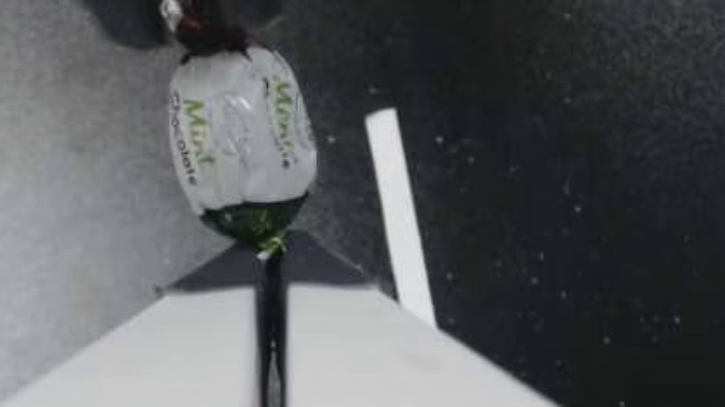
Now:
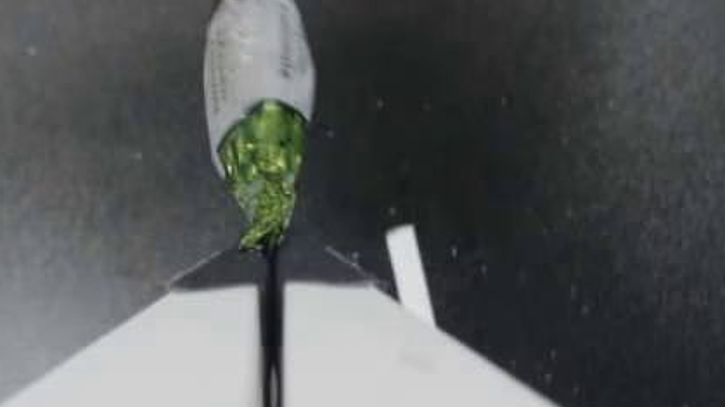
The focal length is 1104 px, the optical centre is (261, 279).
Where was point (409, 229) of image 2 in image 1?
[390, 114]
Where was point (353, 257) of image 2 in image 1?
[329, 141]
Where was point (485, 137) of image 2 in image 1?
[478, 8]
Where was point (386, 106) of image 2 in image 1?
out of view
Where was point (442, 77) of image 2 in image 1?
out of view
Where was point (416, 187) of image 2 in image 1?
[399, 64]
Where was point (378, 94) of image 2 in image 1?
out of view
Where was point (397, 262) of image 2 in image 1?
[376, 148]
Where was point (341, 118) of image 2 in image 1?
out of view
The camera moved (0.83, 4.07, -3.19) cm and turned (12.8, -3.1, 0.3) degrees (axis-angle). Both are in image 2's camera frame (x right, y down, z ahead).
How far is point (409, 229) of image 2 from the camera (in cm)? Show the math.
Match in image 1: (390, 114)
Lens distortion: small
With the camera's turn undone = (390, 114) rotated by (-12.8, 3.1, -0.3) degrees = (450, 361)
Disparity in y = 361 - 229 = 132 px
Pixels from centre = 361 - 279 = 82 px
Depth = (focal length · move down - pixels from centre · move ahead) / disparity = (1104 · 4.07 - 82 · (-3.19)) / 132 = (4493.28 - (-261.58)) / 132 = 4754.86 / 132 = 36.0 cm
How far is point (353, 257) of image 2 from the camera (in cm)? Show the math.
Match in image 1: (329, 141)
Lens distortion: small
With the camera's turn undone = (329, 141) rotated by (-12.8, 3.1, -0.3) degrees = (389, 388)
Disparity in y = 388 - 257 = 131 px
Pixels from centre = 388 - 279 = 109 px
Depth = (focal length · move down - pixels from centre · move ahead) / disparity = (1104 · 4.07 - 109 · (-3.19)) / 131 = (4493.28 - (-347.71)) / 131 = 4840.99 / 131 = 37.0 cm
